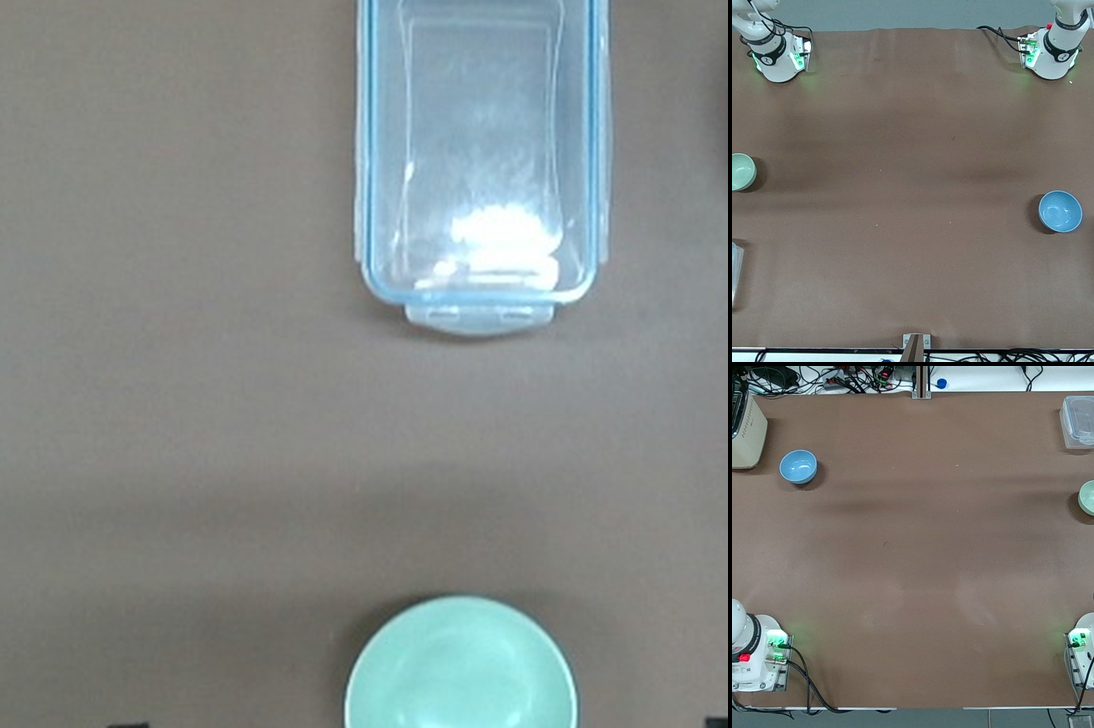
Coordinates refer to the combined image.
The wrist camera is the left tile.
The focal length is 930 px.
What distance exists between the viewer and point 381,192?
521mm

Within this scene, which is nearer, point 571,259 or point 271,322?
point 571,259

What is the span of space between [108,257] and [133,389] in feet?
0.276

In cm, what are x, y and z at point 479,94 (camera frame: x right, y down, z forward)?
(6.5, -14.9, 51.5)

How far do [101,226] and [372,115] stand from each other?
0.198 meters

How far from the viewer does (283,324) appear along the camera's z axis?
59.7 cm

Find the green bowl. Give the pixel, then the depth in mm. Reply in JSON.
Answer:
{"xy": [461, 710], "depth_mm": 576}

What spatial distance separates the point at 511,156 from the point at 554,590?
0.269 metres

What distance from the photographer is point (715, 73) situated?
568 millimetres

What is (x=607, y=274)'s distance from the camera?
0.574 m

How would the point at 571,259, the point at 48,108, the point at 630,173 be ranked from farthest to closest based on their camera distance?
the point at 48,108 > the point at 630,173 > the point at 571,259

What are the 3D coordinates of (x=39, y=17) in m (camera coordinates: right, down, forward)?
(-0.201, -0.216, 0.619)

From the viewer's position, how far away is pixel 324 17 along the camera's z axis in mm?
598

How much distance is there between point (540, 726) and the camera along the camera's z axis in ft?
1.823

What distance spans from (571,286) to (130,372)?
28.3 cm

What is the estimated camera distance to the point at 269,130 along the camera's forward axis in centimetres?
60.1

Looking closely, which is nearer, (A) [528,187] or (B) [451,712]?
(A) [528,187]

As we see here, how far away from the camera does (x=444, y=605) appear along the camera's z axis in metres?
0.564
